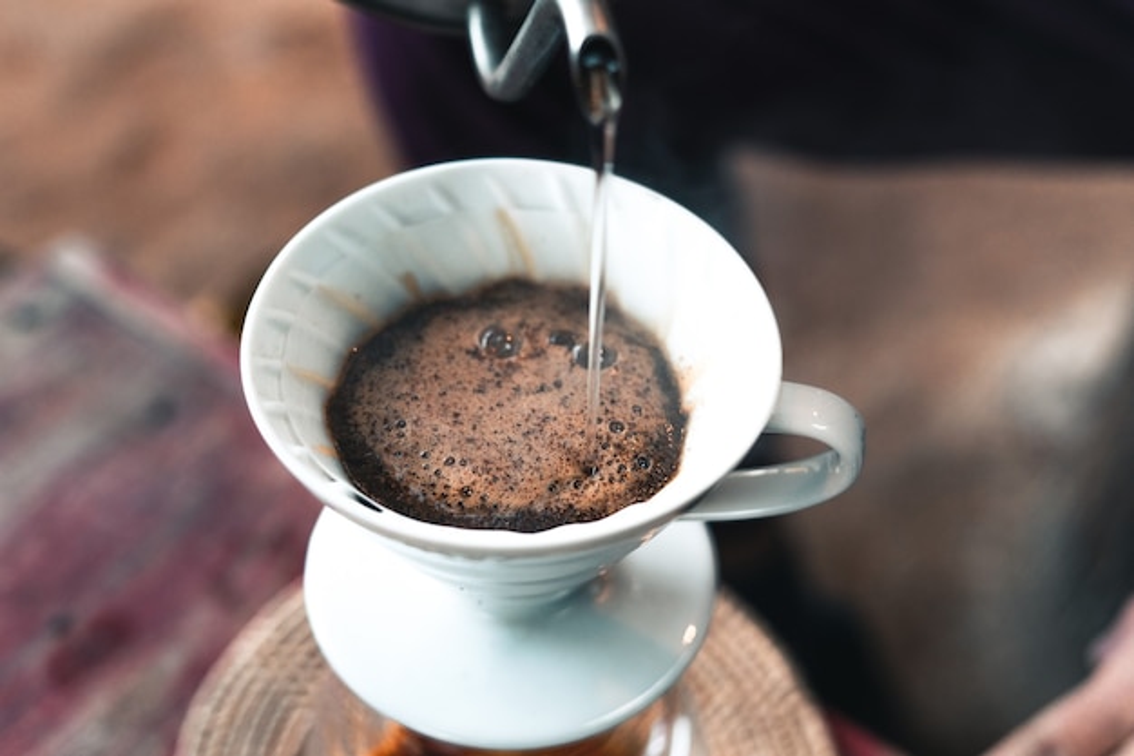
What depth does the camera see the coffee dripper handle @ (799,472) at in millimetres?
The camera is separated from the coffee dripper handle @ (799,472) by 389 mm.
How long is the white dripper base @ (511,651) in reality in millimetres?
The true length of the white dripper base @ (511,651), not its pixel size, is 89 mm.
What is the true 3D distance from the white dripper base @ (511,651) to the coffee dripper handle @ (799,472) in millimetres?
distance from the white dripper base @ (511,651) to the coffee dripper handle @ (799,472) is roughly 80 mm
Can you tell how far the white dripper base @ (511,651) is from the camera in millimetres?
Measured from the camera, the white dripper base @ (511,651) is 414 mm away.
